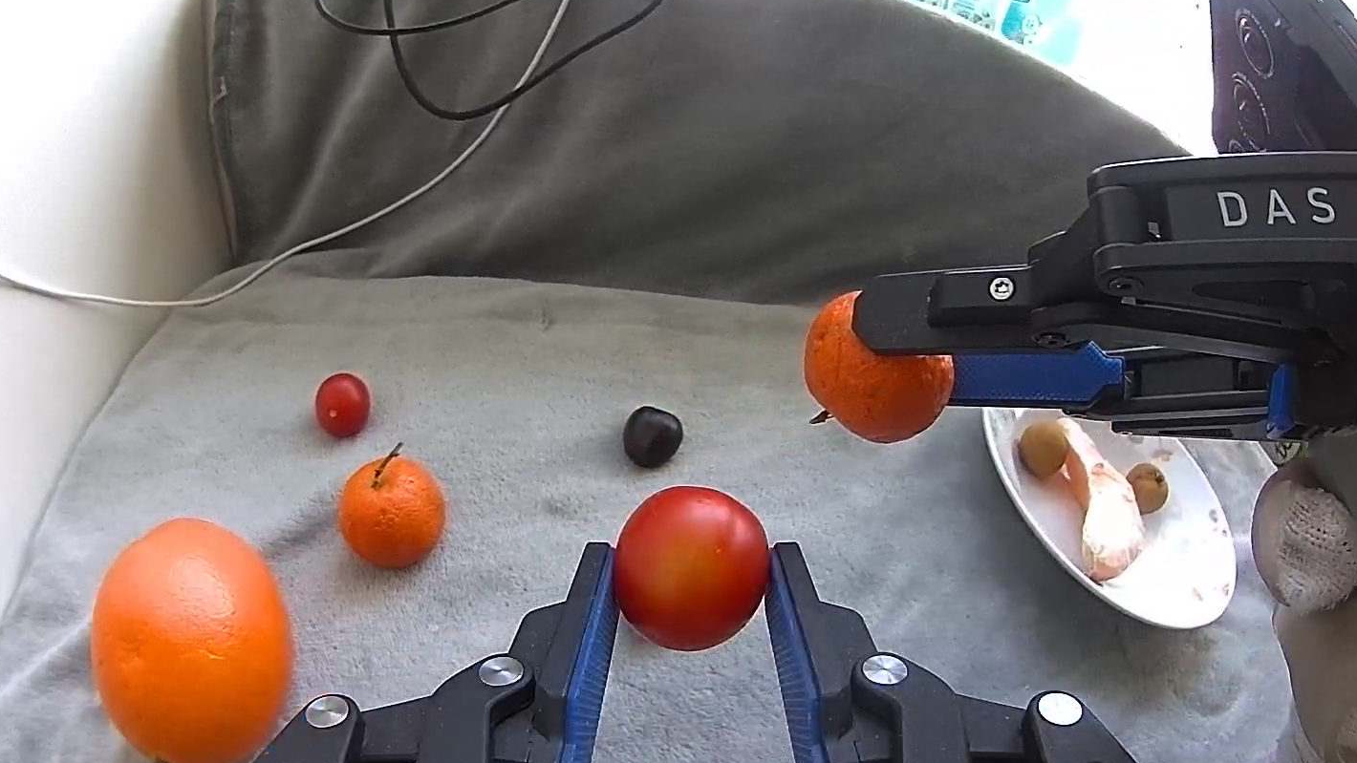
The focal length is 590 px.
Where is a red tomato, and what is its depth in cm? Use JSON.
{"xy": [691, 567], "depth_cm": 10.6}
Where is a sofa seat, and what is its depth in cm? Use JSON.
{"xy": [533, 348], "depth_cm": 27.1}
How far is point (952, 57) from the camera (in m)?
0.278
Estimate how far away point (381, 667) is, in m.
0.150
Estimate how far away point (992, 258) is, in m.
0.373
